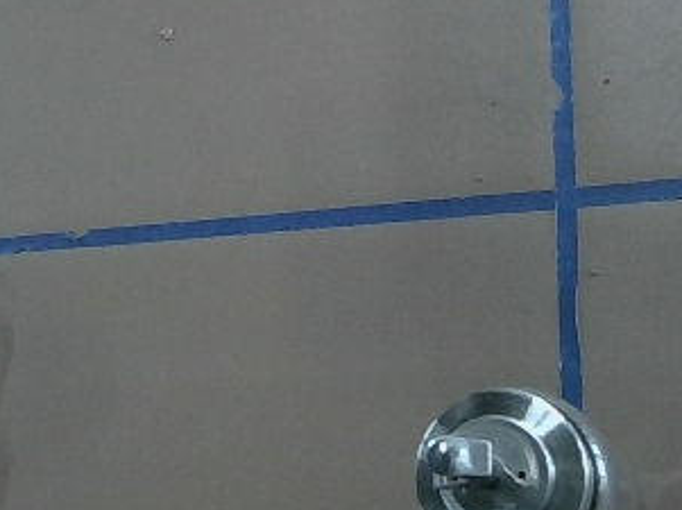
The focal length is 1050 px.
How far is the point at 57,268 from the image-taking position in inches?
22.33

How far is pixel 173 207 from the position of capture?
1.821 ft

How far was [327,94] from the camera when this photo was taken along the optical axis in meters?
0.54

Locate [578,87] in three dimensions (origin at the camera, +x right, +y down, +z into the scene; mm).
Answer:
(115, -81, 501)

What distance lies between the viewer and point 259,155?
547 millimetres

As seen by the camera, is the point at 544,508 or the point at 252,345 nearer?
the point at 544,508

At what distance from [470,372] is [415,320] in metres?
0.04

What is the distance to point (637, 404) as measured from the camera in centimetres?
45.2

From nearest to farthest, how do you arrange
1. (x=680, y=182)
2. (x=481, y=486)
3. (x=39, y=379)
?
(x=481, y=486)
(x=680, y=182)
(x=39, y=379)

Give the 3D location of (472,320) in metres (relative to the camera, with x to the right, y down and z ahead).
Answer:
(0.061, 0.031, 0.486)

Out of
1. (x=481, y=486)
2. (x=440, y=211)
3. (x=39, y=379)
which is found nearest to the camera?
(x=481, y=486)

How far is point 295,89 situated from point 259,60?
2.9 centimetres

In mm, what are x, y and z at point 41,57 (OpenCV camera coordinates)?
(-172, -114, 611)

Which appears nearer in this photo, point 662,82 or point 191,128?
point 662,82

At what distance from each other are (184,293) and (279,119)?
10.3 cm

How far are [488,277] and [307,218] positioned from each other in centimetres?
9.9

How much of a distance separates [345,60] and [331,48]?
0.01m

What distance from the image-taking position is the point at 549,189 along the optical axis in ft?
1.61

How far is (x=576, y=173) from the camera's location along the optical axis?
1.607 feet

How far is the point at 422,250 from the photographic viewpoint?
0.50 meters

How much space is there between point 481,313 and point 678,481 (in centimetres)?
11.4

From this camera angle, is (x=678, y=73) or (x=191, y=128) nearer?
(x=678, y=73)

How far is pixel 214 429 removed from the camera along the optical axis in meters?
0.51
